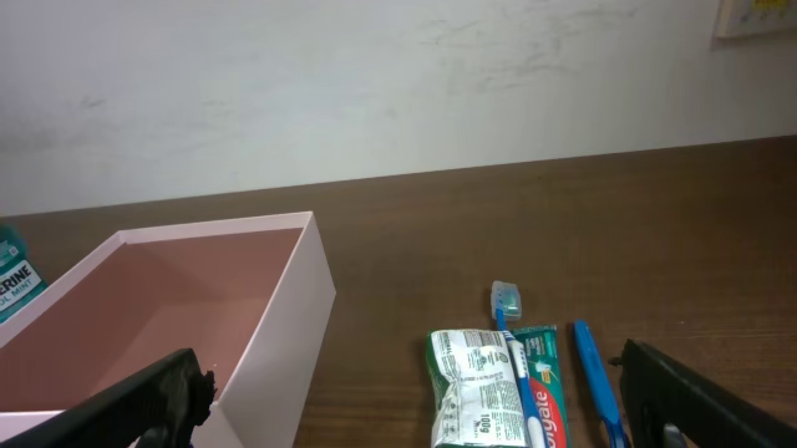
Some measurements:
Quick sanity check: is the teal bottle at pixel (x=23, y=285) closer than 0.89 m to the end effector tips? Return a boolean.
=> True
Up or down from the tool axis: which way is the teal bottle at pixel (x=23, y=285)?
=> Down
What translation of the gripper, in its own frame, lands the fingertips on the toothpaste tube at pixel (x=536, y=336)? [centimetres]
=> 10.4 cm right; 13.1 cm down; 16.7 cm forward
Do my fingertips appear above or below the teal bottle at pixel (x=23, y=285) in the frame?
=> Below
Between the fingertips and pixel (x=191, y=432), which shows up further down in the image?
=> Pixel (x=191, y=432)
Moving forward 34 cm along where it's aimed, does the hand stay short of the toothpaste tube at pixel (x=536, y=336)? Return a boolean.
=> False
